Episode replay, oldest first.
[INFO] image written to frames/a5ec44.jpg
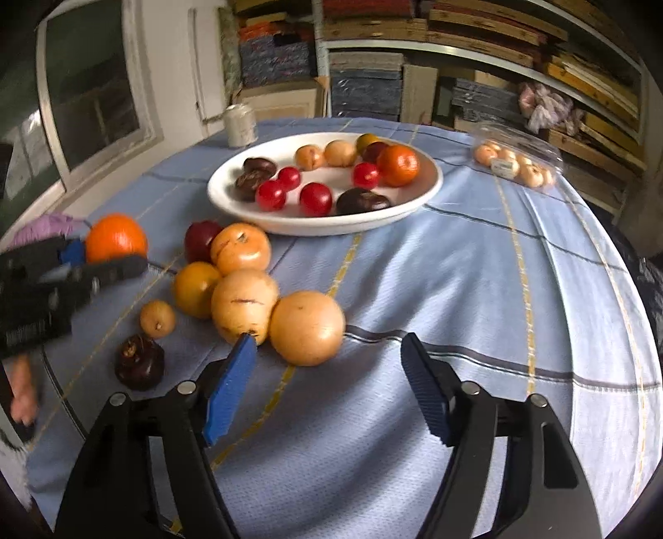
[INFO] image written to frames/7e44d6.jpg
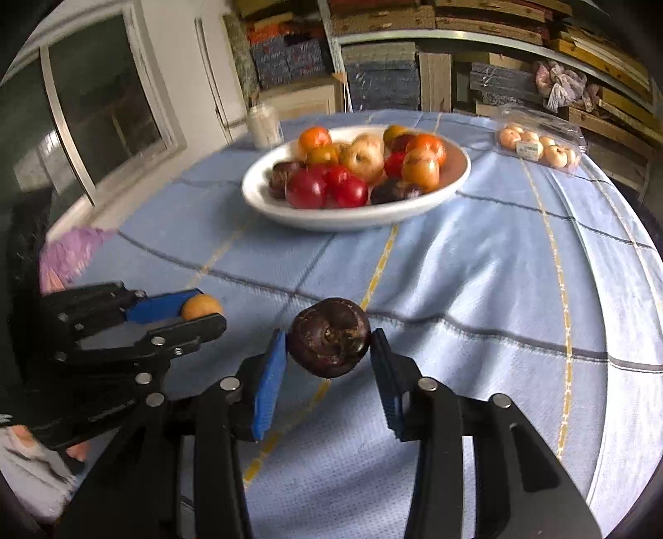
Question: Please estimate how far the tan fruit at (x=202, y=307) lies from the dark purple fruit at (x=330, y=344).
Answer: Roughly 4 in.

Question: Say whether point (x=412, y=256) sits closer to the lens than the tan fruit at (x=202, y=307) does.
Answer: no

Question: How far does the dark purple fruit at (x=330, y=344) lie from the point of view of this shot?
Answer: Looks like 4 in.

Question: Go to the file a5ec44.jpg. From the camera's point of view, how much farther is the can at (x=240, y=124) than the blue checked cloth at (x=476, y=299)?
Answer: The gap is 10 in.

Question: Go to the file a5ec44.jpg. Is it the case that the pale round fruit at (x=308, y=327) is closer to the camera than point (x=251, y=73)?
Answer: yes

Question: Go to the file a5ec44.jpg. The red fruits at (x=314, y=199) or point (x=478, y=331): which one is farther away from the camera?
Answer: That would be the red fruits at (x=314, y=199).

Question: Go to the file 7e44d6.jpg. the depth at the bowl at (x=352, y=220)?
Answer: Estimated at 7 in.

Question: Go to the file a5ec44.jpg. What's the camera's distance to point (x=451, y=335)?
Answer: Roughly 6 in from the viewpoint.

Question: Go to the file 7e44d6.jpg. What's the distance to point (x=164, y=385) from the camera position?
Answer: Maybe 6 in.

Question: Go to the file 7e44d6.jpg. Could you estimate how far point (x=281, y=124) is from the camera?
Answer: 24 in, roughly.

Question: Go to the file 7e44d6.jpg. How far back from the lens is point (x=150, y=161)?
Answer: Depth: 41 in.

